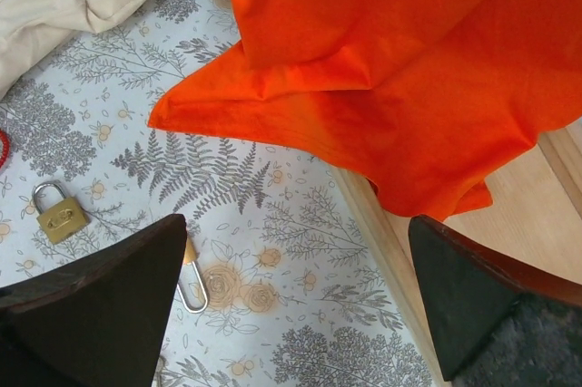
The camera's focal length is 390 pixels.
[request] So is the orange shirt seen at (x=420, y=71) left of the fingers, or right of them?
[reply] right
[request] In gripper-forward terms, how far away is the orange shirt seen at (x=420, y=71) from the tips? Give it in mm. Number only.
[reply] 252
